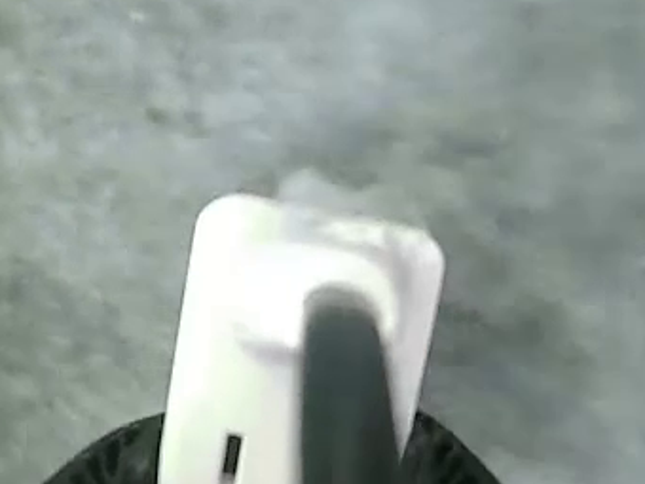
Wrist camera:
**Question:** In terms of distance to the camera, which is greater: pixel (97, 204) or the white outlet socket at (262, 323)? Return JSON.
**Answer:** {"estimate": "pixel (97, 204)"}

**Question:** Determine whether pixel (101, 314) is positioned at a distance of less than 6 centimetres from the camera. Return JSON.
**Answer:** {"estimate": false}

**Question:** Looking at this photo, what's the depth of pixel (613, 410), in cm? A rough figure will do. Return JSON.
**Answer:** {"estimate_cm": 14}

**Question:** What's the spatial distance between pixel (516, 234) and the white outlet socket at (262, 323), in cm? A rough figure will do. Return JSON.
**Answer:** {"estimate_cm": 5}

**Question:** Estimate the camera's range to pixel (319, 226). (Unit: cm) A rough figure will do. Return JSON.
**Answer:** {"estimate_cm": 11}

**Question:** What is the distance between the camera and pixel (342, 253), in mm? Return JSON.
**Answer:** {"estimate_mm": 102}

